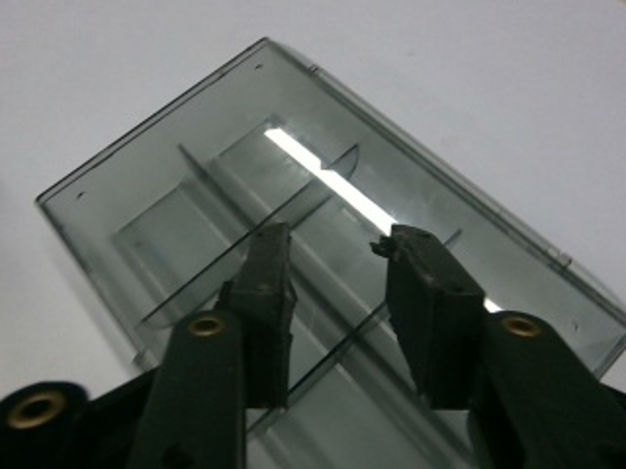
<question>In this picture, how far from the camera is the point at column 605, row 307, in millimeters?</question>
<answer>approx. 179 mm</answer>
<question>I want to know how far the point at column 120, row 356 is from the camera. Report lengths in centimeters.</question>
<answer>approx. 18.6 cm</answer>
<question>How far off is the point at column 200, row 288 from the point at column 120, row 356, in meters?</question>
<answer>approx. 0.046 m</answer>
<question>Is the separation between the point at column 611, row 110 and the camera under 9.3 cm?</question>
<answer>no</answer>
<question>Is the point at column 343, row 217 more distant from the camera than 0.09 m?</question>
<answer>yes</answer>
